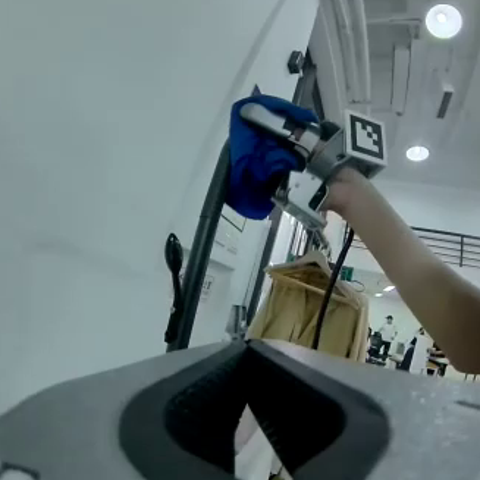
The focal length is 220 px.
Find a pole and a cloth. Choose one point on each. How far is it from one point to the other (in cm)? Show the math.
Pole: pixel (195, 259), depth ~ 25.4 cm
Cloth: pixel (259, 156), depth ~ 27.6 cm
Offset across the image ~ 15.0 cm
Depth offset = 27.6 - 25.4 = 2.2 cm
Distance = sqrt(offset across the image**2 + depth offset**2) = sqrt(15.0**2 + 2.2**2) = 15.2 cm
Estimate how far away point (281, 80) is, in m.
1.179
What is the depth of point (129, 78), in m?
0.478
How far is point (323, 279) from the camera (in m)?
0.997
